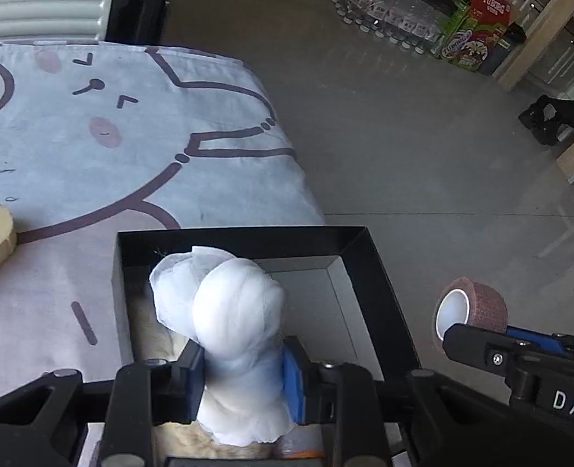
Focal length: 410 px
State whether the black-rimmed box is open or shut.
The black-rimmed box is open.

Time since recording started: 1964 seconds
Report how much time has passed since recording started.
1964 seconds have passed since recording started.

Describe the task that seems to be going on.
The gripper seems to be putting a soft white item into a box or taking it out.

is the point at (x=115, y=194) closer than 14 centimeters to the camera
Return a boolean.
false

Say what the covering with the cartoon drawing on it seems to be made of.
Printed fabric

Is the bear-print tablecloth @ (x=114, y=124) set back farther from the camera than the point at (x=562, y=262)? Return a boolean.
false

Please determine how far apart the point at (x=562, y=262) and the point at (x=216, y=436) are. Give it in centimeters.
120.7

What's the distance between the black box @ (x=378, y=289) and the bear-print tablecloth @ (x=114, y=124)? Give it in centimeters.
29.6

